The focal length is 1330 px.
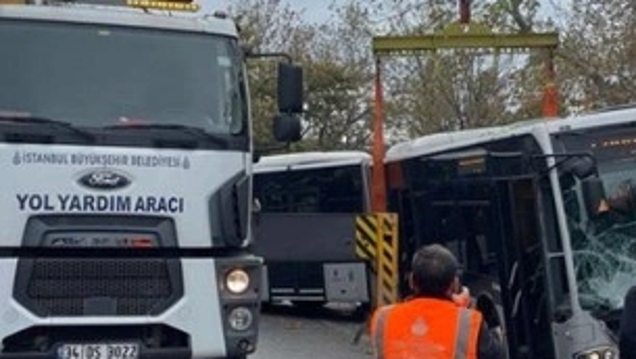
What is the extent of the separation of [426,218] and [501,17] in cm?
539

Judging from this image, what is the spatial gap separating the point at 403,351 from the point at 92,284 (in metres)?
4.07

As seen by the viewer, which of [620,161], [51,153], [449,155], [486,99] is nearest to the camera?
[51,153]

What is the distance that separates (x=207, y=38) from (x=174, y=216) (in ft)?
4.60

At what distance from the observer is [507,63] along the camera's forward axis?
3574 cm

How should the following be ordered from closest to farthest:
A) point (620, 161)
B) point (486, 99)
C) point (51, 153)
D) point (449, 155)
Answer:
point (51, 153), point (620, 161), point (449, 155), point (486, 99)

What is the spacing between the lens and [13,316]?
896 centimetres

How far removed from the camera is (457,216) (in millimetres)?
15342

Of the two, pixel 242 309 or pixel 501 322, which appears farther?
pixel 501 322

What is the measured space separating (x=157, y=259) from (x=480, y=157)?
5620 millimetres

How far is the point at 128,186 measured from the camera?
9.24 m

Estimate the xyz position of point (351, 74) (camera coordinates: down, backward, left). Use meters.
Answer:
(-3.48, -44.03, -1.11)

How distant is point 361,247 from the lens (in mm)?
13028

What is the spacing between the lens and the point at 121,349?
30.0ft

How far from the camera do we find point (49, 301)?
9073 millimetres

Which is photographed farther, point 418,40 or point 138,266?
point 418,40

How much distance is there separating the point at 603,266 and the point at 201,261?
447 cm

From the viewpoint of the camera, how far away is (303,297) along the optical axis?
76.7ft

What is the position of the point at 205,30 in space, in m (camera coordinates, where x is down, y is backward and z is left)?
(-1.10, -9.86, 0.83)

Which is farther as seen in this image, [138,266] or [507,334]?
[507,334]

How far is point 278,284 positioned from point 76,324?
47.7 ft

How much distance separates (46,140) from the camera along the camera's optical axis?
9135 millimetres

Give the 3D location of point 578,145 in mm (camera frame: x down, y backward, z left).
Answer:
(-320, -12293, -2424)
